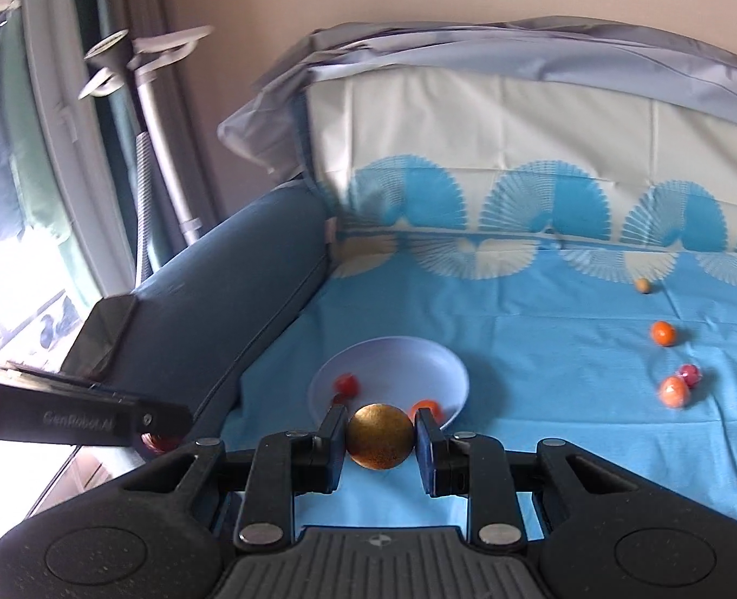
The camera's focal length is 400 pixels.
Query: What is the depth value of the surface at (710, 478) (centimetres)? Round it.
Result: Around 29 cm.
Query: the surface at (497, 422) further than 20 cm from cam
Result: Yep.
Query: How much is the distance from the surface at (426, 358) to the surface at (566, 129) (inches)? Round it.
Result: They're about 21 in apart.
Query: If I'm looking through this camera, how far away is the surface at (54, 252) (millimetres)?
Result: Close to 1345 mm.
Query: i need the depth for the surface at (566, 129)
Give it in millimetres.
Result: 670 mm from the camera.
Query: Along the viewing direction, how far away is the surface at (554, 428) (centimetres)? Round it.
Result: About 41 cm from the camera.
